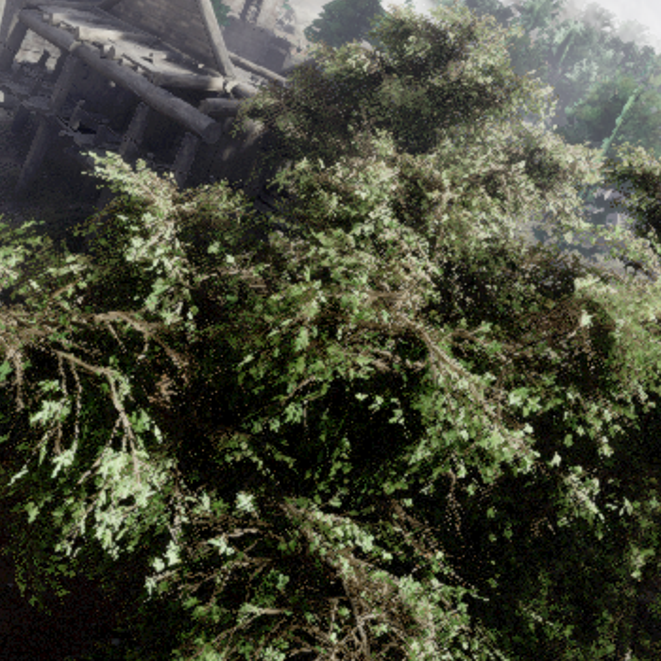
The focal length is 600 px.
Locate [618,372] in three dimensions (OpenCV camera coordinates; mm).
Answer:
(1894, 243, 3999)

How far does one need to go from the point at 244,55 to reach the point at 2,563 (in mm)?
43635

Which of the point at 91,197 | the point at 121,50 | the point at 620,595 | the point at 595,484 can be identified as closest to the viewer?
the point at 595,484

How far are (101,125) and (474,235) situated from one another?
14224 mm

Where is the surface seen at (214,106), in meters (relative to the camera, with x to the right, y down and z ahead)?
(-2.85, -5.58, 14.27)

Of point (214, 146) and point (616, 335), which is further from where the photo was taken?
point (214, 146)

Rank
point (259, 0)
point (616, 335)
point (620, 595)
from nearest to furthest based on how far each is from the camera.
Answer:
point (616, 335) → point (620, 595) → point (259, 0)

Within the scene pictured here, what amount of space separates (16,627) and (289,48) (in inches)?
1822

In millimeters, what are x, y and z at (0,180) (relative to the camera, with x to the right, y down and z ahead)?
(-10963, -5151, 19966)

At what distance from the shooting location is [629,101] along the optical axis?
2419cm

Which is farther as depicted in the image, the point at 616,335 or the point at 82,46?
the point at 82,46

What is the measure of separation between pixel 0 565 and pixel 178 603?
289 inches

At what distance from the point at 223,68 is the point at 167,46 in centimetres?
308

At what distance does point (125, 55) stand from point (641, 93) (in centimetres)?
2164

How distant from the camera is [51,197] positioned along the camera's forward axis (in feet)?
64.1

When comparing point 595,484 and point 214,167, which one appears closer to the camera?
point 595,484

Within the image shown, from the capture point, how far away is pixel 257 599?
12.3 ft

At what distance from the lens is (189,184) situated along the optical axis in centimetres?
1727

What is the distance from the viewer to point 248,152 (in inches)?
721

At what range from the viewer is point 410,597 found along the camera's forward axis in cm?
422

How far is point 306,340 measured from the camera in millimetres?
2956

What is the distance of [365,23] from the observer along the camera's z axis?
42.0 meters

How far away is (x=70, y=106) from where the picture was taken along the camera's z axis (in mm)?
19453
